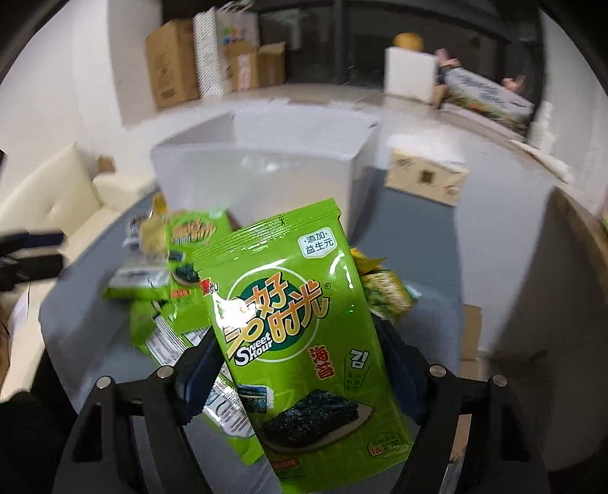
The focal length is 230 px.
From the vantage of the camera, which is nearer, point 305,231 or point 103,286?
point 305,231

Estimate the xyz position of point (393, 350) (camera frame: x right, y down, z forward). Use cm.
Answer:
(3.9, 3.6, 8.7)

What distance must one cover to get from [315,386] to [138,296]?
211mm

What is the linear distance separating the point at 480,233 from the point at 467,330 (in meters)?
0.295

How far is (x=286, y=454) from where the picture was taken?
0.084 meters

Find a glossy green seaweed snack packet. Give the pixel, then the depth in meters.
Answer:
(300, 331), 0.094 meters

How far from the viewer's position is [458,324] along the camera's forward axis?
196 millimetres

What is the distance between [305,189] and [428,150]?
23.9 cm

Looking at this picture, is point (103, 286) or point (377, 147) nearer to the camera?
point (103, 286)

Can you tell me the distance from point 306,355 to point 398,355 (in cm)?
3.8

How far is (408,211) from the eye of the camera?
0.326 meters

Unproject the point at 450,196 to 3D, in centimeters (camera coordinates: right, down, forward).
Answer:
(25.3, -11.2, 32.3)

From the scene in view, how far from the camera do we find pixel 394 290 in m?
0.195

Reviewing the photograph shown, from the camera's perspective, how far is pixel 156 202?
1.093ft

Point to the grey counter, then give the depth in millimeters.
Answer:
[425, 327], 196 millimeters

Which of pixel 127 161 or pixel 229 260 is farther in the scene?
pixel 127 161

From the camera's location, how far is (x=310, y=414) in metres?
0.088

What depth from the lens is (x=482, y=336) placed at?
0.617 meters

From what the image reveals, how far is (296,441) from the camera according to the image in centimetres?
8.5
